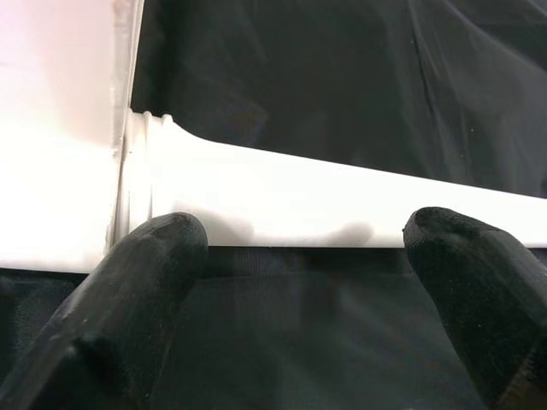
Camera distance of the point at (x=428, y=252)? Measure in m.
Maybe 0.089 m.
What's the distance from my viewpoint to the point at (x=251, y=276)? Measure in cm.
Its depth is about 13.3 cm.
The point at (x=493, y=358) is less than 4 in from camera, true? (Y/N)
Y
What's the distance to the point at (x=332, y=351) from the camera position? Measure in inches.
Roughly 5.3 in from the viewpoint.
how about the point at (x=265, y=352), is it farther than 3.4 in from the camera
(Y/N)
Y
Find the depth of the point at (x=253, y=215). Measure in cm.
The camera is 11.8 cm from the point at (x=253, y=215).
